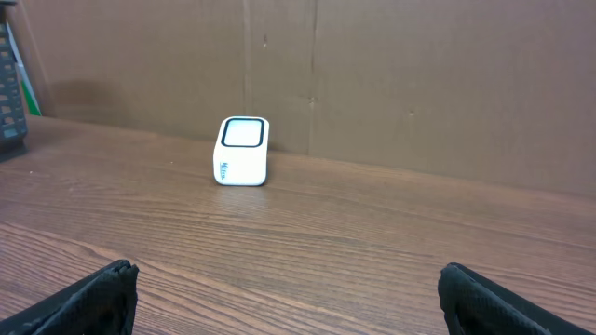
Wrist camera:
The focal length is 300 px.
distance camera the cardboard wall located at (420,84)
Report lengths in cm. That's 54.1 cm.
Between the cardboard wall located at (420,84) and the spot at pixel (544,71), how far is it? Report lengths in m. About 0.185 m apart.
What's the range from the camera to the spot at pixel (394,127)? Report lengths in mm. 585 mm.
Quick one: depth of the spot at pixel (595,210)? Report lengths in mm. 494 mm, roughly.
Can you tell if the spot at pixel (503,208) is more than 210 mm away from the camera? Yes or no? Yes
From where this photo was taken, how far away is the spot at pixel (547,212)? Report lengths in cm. 48.2 cm, roughly.
